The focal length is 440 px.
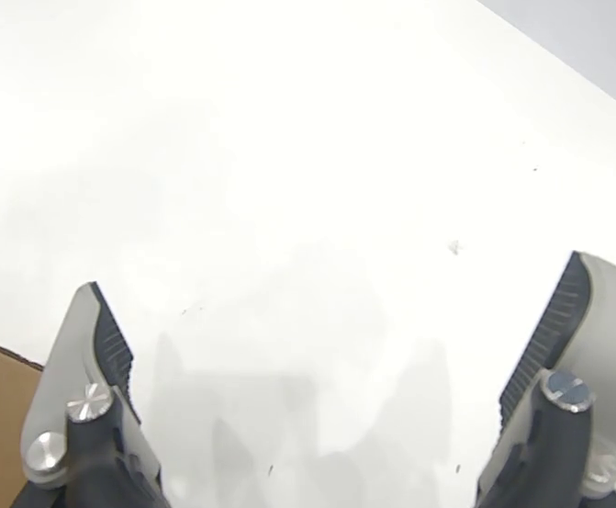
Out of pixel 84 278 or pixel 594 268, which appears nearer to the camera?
pixel 594 268

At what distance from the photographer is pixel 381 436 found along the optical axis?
188mm

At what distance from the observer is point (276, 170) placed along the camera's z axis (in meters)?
0.246

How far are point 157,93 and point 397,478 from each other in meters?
0.244

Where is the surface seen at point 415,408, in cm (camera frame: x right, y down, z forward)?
(4.9, 6.8, 19.5)

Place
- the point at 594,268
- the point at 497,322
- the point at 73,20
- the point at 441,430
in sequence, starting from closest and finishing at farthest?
the point at 594,268, the point at 441,430, the point at 497,322, the point at 73,20

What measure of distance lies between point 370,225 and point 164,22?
0.201 meters

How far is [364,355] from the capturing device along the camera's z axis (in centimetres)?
20.4

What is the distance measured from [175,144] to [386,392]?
173 millimetres

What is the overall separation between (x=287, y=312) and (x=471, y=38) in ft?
0.825

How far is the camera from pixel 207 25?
11.64 inches

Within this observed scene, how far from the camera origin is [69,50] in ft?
0.893

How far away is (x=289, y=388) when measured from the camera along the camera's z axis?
0.193 meters

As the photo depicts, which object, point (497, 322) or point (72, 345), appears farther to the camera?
point (497, 322)

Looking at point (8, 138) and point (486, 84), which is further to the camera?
point (486, 84)

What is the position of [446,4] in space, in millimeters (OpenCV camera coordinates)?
(108, -193, 334)

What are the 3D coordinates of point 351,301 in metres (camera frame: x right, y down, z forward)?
(0.022, 0.022, 0.215)

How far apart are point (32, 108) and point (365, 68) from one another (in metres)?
0.208

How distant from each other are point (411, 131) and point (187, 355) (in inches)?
7.27

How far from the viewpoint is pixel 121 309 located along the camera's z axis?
201 millimetres

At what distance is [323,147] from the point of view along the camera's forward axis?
0.843 ft

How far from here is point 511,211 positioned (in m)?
0.250

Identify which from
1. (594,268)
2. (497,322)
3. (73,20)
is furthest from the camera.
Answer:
(73,20)
